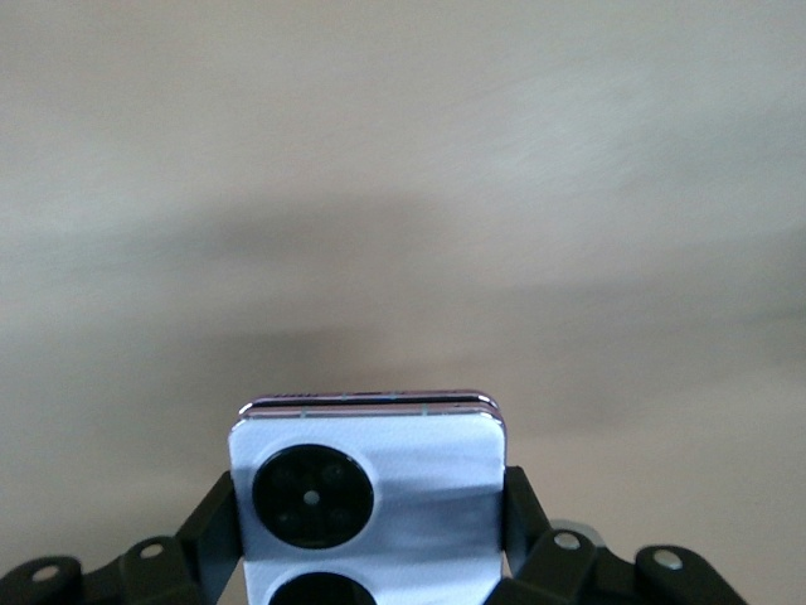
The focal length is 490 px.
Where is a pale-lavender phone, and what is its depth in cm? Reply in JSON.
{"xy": [365, 485], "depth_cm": 12.1}
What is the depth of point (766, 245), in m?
0.254
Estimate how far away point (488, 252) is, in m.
0.257
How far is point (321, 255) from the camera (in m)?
0.259
